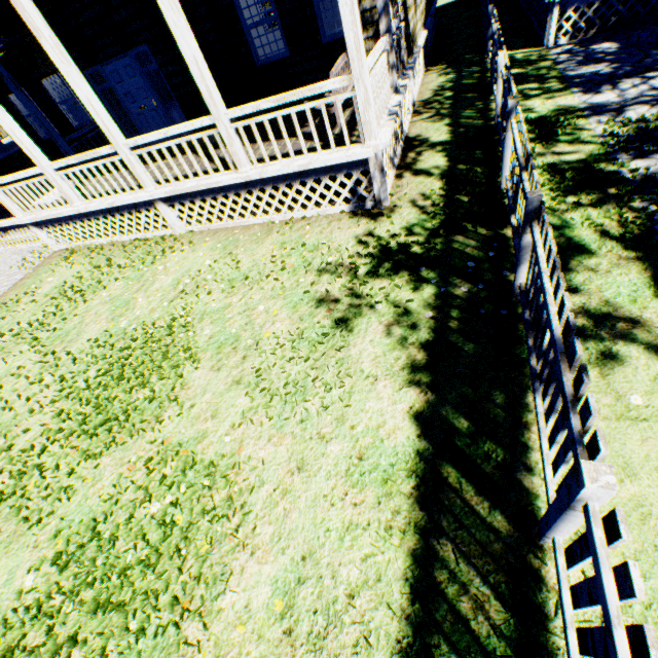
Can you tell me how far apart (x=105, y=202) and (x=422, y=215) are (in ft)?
24.0

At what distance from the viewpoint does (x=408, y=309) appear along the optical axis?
14.0ft

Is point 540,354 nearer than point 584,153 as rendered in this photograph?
Yes

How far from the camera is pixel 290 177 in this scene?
621 centimetres

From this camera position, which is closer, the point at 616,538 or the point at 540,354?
the point at 616,538

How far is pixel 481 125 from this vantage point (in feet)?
23.7

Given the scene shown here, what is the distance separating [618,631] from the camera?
1.31 m

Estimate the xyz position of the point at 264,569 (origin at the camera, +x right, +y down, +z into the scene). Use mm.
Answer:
(-546, 2039, 2795)

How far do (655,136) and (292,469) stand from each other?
733cm

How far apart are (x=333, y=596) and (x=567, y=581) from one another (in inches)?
63.1

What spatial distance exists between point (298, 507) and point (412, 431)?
129 cm

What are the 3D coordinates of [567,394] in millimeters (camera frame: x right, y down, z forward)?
(1421, 390, 1964)

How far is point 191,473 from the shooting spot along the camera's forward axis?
3.60 metres

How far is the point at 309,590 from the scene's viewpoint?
261 centimetres

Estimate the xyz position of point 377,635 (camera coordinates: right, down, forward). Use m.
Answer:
(0.34, 2.14, 2.29)

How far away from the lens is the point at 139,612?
9.35ft

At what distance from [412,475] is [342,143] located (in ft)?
18.8

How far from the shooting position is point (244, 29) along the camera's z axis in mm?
8625

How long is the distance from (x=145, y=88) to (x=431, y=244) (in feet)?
32.1

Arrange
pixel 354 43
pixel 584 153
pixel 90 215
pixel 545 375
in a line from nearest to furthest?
pixel 545 375 → pixel 354 43 → pixel 584 153 → pixel 90 215

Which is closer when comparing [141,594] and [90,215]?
[141,594]

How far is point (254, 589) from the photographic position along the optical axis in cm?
272

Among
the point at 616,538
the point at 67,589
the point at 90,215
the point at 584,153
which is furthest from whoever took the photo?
the point at 90,215
